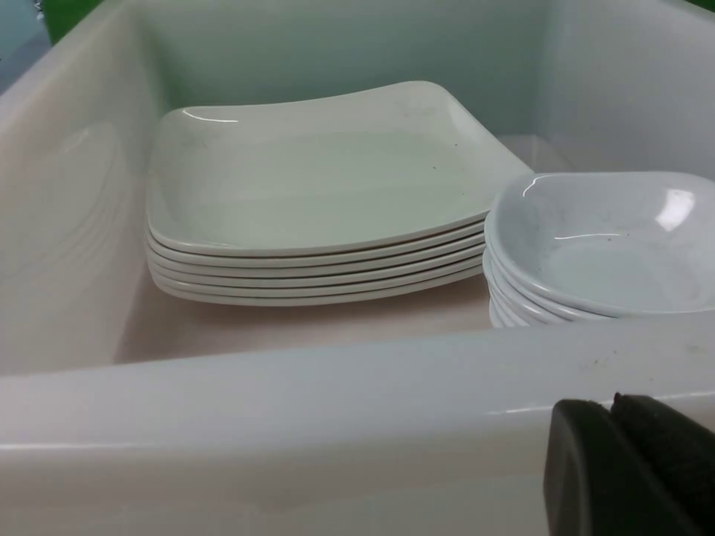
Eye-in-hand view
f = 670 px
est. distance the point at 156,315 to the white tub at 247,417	30 centimeters
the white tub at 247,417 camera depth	13 centimeters
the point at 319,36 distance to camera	57 centimeters
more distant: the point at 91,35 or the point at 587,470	the point at 91,35
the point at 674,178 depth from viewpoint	35 centimeters
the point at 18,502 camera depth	13 centimeters
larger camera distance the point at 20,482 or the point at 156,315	the point at 156,315
